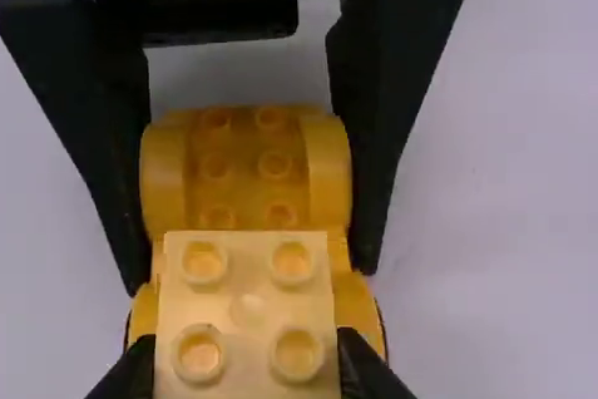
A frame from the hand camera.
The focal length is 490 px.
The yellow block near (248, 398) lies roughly 0.011 meters from the fingertips.
